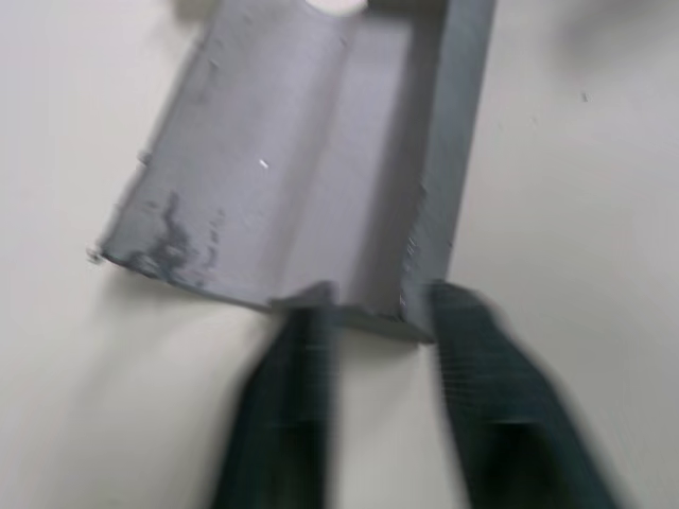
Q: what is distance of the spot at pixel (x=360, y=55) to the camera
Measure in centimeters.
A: 18.3
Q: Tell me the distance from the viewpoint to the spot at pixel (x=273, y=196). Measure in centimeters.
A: 16.2
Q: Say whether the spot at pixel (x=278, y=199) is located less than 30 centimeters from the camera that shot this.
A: yes
